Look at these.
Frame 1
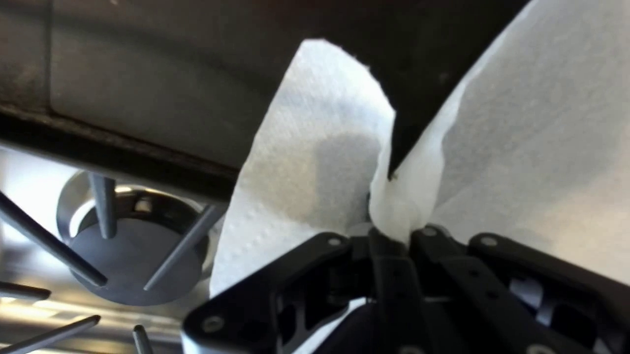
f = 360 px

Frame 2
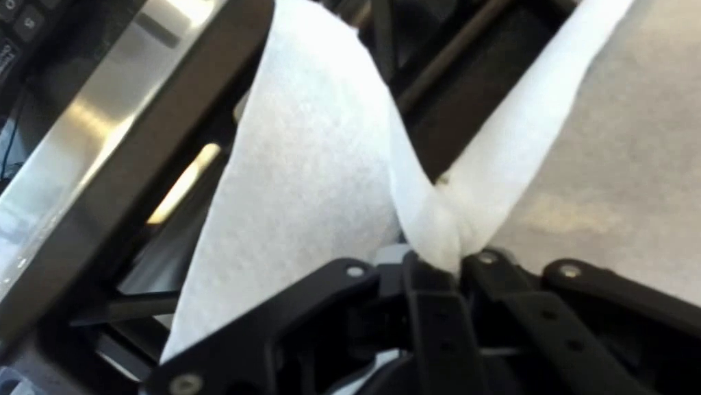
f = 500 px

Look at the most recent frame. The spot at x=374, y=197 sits 156 millimeters from the camera.
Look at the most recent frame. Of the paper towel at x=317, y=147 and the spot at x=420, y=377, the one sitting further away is the paper towel at x=317, y=147.
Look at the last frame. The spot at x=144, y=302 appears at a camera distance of 200 millimeters.
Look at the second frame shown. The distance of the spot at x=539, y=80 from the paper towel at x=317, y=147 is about 70 millimeters.
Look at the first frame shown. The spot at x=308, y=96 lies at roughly 140 millimeters from the camera.
